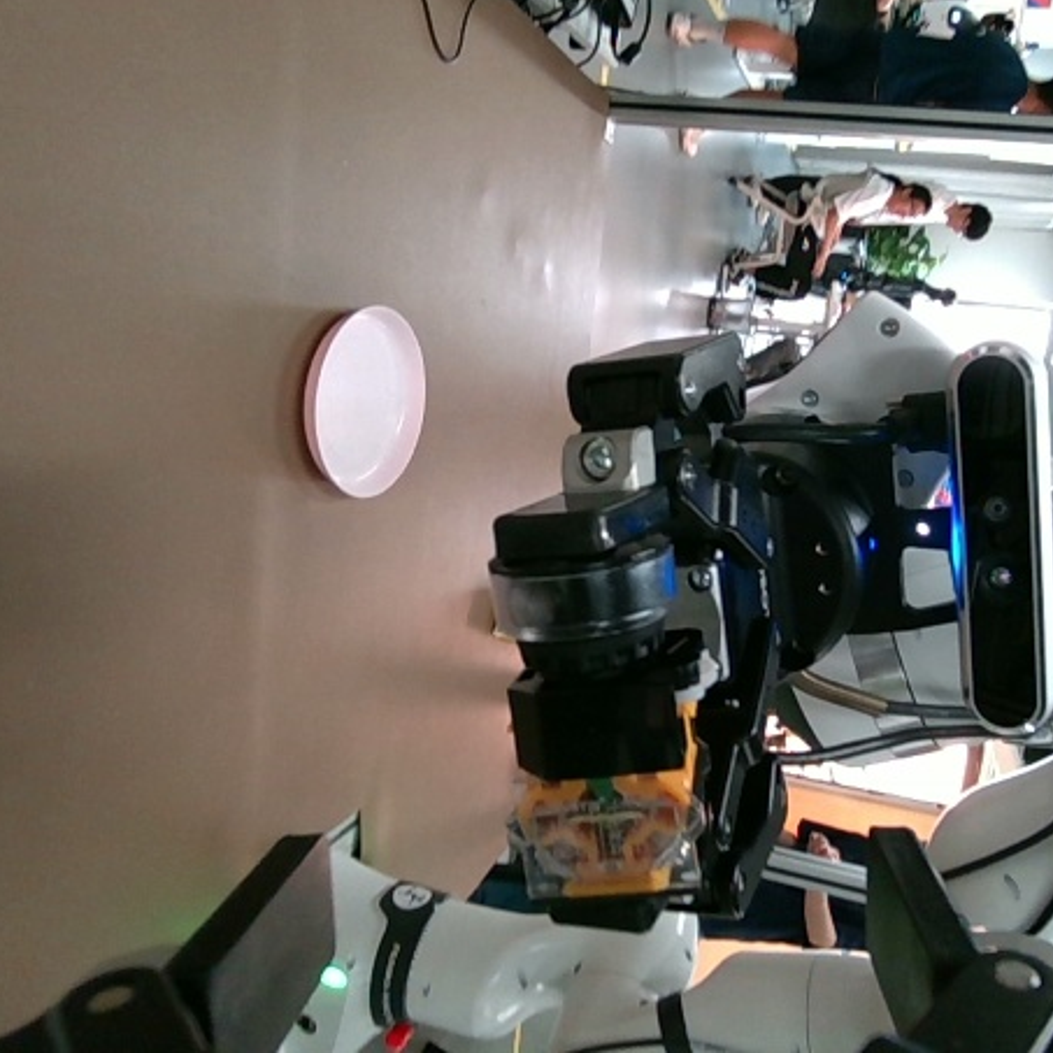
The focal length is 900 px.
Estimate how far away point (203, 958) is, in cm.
11.4
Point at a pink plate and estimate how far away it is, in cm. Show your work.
Position in the image: (361, 400)
Endpoints: (364, 307), (364, 498)
Apparent size = 498 − 307 = 191 px
True size ≈ 18.4 cm
Distance from the camera = focal length × true size ÷ apparent size = 900 × 18.4 ÷ 191 = 86.7 cm
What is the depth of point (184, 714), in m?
0.706
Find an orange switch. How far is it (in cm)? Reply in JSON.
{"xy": [610, 833], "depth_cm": 14.9}
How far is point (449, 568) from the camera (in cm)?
112.3
